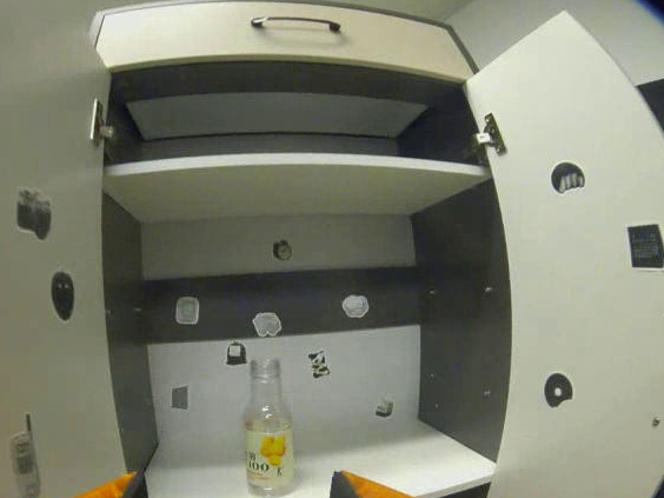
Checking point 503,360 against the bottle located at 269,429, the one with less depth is the bottle located at 269,429.
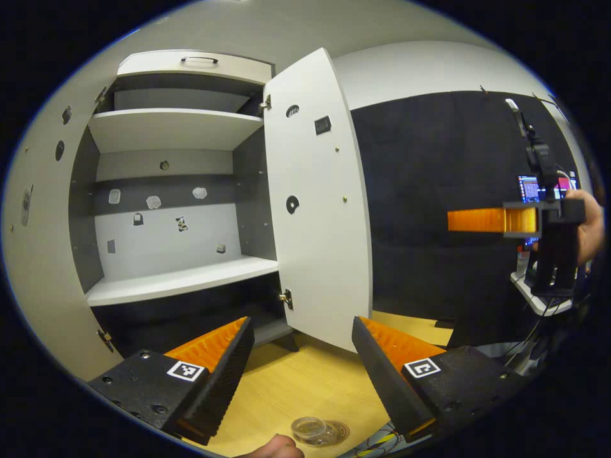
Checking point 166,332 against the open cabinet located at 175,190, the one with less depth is point 166,332.
